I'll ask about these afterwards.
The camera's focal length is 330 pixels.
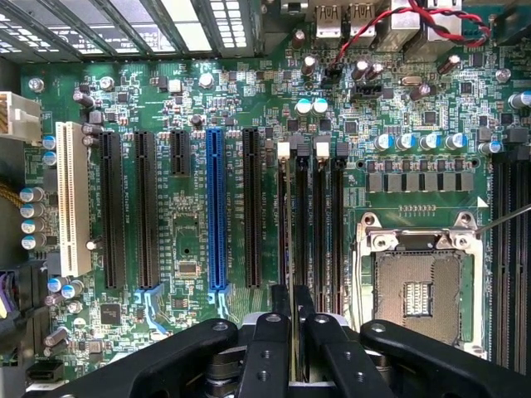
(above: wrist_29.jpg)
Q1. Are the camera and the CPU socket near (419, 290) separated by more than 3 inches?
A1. yes

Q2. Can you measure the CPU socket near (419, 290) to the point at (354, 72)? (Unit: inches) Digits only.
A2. 5.2

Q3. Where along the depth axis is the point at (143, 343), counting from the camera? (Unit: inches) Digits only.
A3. 7.7

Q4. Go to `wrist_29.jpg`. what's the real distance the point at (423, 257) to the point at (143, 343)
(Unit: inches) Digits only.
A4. 6.9

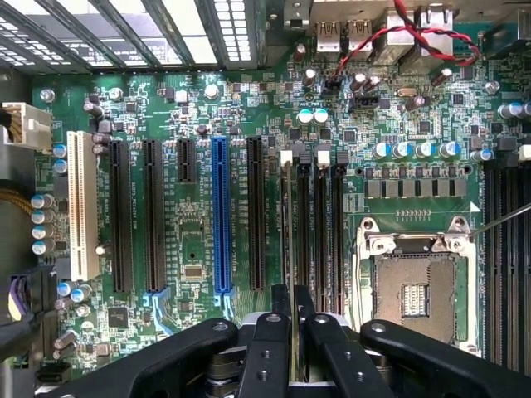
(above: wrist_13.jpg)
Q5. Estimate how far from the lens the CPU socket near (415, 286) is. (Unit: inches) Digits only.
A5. 7.8

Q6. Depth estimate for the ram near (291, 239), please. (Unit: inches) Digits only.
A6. 7.6

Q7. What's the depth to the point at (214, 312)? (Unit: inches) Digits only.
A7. 7.9

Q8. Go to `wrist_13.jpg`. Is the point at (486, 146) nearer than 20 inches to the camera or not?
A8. yes

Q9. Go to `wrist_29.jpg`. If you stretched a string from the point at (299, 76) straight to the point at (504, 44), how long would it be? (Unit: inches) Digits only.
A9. 4.7

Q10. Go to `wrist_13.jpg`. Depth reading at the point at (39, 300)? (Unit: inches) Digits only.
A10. 7.2

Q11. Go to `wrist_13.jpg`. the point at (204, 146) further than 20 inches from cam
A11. no

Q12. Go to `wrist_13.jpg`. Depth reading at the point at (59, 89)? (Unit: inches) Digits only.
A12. 7.8

